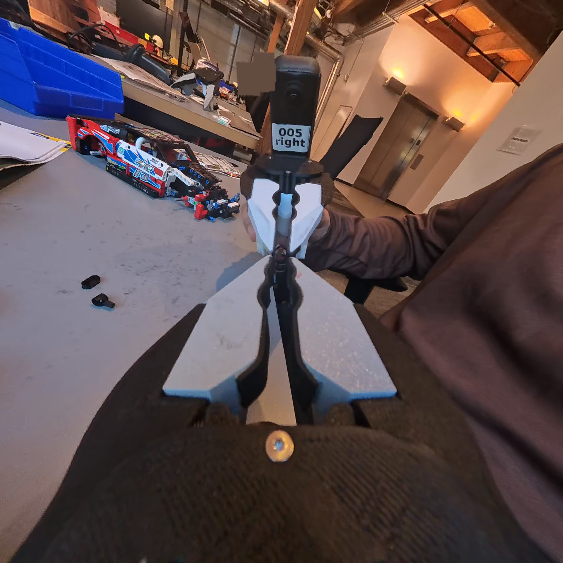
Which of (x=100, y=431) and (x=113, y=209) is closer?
(x=100, y=431)

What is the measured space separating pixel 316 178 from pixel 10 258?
0.895 feet

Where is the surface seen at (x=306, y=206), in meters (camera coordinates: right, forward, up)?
(0.021, 0.197, 0.062)

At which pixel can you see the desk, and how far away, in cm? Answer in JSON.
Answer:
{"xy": [91, 231], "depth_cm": 25.2}

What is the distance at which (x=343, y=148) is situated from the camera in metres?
1.269

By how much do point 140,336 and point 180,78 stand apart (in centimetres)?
100.8

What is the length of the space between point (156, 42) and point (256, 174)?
24.134ft

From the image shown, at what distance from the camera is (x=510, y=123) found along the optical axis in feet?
7.396

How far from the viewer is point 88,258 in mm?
222

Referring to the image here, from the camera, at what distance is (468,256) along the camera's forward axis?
26.8 centimetres

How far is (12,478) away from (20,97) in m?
0.626

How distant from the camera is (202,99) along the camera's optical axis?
3.210 feet

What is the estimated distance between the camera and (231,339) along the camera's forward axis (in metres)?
0.080

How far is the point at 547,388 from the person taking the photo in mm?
169

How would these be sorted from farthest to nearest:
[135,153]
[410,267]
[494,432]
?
[410,267]
[135,153]
[494,432]

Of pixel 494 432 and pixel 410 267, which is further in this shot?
pixel 410 267

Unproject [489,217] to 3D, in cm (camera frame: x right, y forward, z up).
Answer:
(25.6, 29.1, 7.9)

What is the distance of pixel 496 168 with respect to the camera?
2.279m
